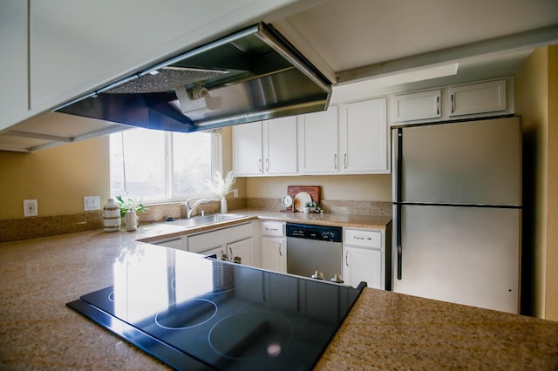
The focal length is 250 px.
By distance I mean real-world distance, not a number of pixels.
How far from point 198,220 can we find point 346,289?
203 cm

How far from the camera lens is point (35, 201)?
1704 mm

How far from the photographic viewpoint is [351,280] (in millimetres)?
2260

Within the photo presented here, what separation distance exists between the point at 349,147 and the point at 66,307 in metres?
2.40

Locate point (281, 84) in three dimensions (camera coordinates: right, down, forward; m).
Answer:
(0.01, -0.36, 0.89)

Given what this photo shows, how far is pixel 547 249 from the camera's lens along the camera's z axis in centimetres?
155

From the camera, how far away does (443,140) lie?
1.88 m

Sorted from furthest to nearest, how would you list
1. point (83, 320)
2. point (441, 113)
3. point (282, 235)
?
point (282, 235) → point (441, 113) → point (83, 320)

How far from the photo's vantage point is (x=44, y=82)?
0.76 m

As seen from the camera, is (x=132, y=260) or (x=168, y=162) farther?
(x=168, y=162)

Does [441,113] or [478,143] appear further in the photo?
[441,113]

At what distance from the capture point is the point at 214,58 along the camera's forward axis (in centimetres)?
70

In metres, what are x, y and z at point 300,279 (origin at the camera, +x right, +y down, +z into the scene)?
(0.08, 0.37, 0.98)

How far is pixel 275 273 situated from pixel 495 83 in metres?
2.30

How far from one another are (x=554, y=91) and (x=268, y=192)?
2.76m

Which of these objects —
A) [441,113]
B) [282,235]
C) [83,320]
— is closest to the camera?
[83,320]

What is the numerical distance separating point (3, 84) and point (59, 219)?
3.77 ft

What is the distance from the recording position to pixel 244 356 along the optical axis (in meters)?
0.53

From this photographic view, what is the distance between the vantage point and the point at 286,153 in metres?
2.94

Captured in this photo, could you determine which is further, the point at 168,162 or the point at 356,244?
the point at 168,162

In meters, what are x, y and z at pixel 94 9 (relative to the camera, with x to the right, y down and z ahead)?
(-0.43, -0.41, 0.58)

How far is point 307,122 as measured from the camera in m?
2.79

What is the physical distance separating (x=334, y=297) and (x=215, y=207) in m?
2.47
